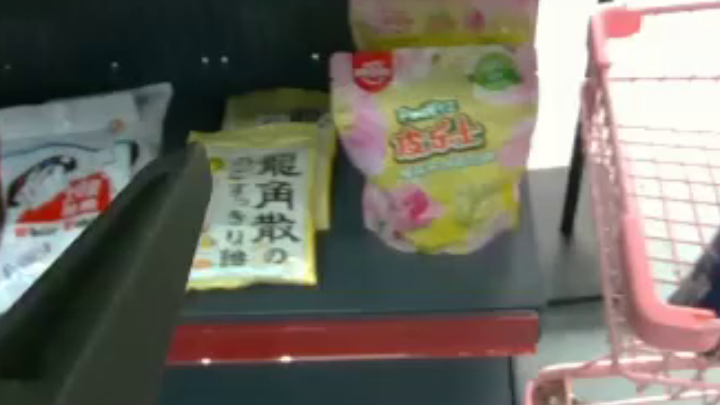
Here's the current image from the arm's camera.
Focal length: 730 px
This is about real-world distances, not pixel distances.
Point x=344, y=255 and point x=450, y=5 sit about 0.250 m from each other.
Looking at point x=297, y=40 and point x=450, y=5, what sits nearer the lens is point x=450, y=5.
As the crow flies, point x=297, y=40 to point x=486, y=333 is 0.359 m.
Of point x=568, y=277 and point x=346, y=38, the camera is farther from point x=568, y=277.
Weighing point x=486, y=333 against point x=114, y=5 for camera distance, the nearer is point x=486, y=333.
